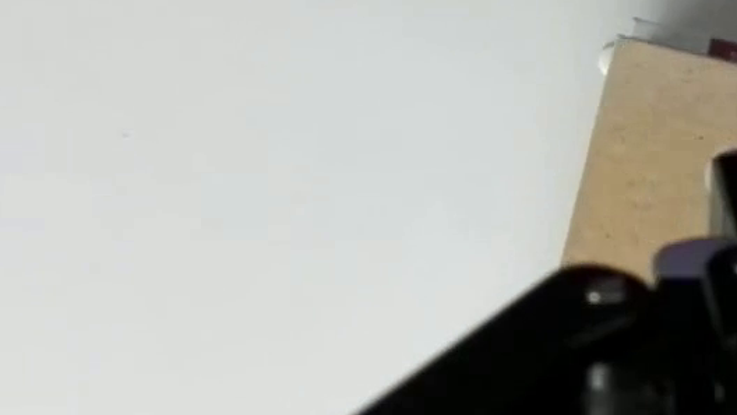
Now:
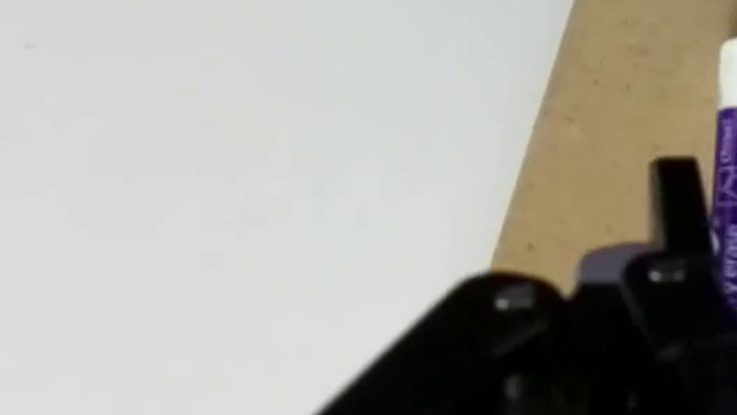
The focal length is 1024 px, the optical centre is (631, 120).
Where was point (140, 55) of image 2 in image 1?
[218, 138]
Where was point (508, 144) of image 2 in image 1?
[546, 204]
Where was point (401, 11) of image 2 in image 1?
[441, 87]
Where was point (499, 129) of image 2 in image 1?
[536, 190]
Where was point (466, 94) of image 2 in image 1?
[506, 160]
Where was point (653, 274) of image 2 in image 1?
on the gripper
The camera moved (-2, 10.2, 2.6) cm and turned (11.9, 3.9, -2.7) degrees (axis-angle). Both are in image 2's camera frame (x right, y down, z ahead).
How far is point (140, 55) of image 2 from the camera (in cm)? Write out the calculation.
Match in image 1: (218, 138)
Lens distortion: small
Without the rotation = (218, 138) rotated by (-11.9, -3.9, 2.7) degrees = (118, 336)
Disparity in y = 336 − 55 = 281 px
Pixels from centre = 336 − 120 = 216 px
Depth = (focal length × move down − pixels from centre × move ahead) / disparity = (1024 × 10.2 − 216 × 2.6) / 281 = (10444.8 − 561.6) / 281 = 9883.2 / 281 = 35.2 cm
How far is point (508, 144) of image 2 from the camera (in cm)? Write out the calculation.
Match in image 1: (546, 204)
Lens distortion: small
Without the rotation = (546, 204) rotated by (-11.9, -3.9, 2.7) degrees = (461, 421)
Disparity in y = 421 − 144 = 277 px
Pixels from centre = 421 − 120 = 301 px
Depth = (focal length × move down − pixels from centre × move ahead) / disparity = (1024 × 10.2 − 301 × 2.6) / 277 = (10444.8 − 782.6) / 277 = 9662.2 / 277 = 34.9 cm
